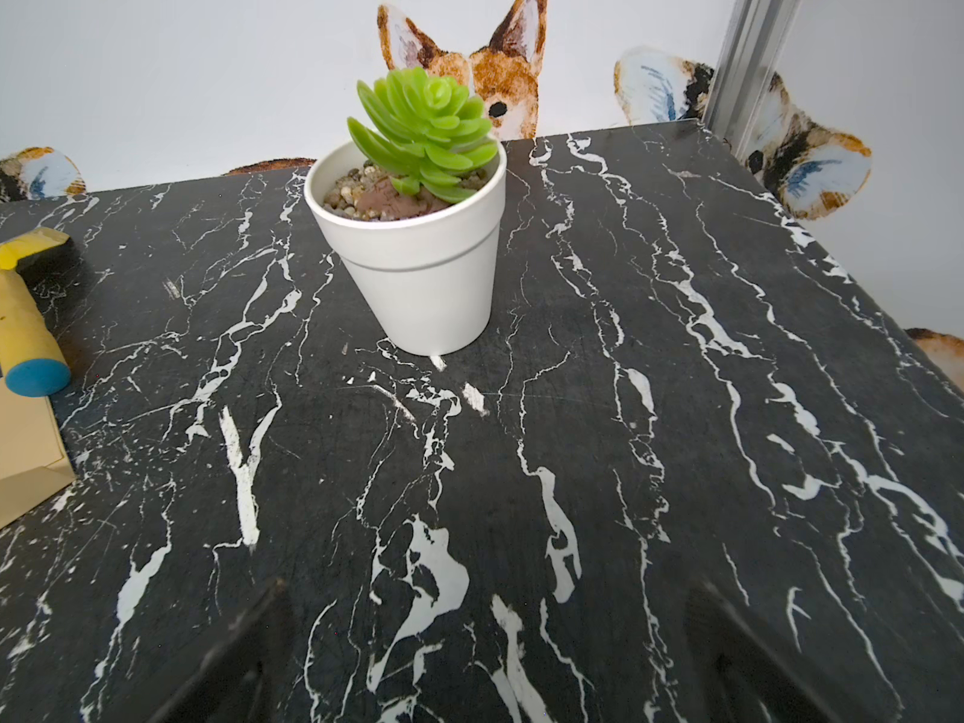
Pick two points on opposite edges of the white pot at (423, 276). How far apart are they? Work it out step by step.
True size ≈ 7.4 cm
Edge pixels: (332, 248), (497, 251)
Size in the image = √((497 − 332)² + (251 − 248)²) = 165 px
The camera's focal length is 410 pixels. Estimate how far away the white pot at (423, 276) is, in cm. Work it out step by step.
Depth = focal length × true size / size in the image = 410 × 7.4 / 165 = 18.4 cm
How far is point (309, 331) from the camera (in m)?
0.25
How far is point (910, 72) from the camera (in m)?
0.26
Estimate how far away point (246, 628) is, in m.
0.08
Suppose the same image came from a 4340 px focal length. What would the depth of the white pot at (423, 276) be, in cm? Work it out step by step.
Depth = focal length × true size / size in the image = 4340 × 7.4 / 165 = 194.6 cm
